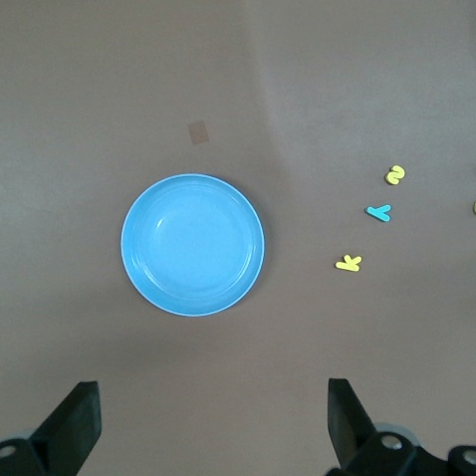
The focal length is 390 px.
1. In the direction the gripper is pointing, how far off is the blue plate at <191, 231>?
About 0.391 m.
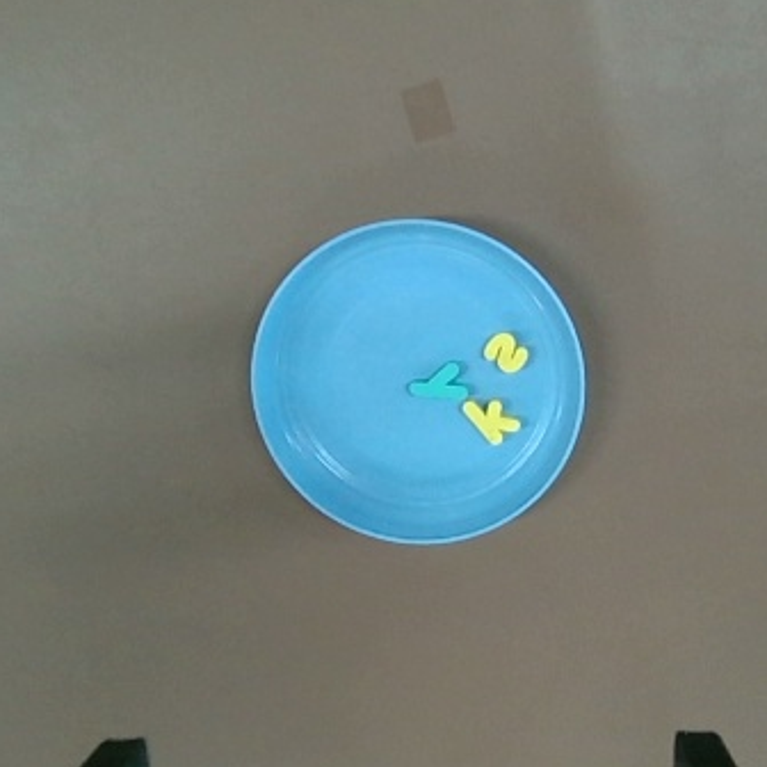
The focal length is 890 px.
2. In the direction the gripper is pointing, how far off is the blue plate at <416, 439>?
About 0.392 m.
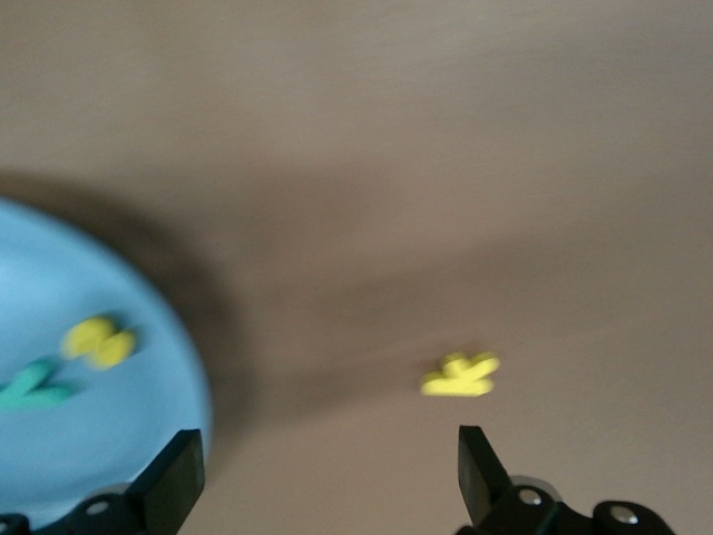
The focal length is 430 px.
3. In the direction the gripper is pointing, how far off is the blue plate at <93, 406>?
About 0.047 m.
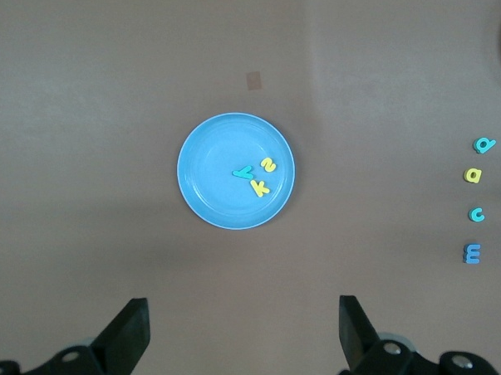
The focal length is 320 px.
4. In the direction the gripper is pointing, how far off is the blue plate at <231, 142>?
About 0.402 m.
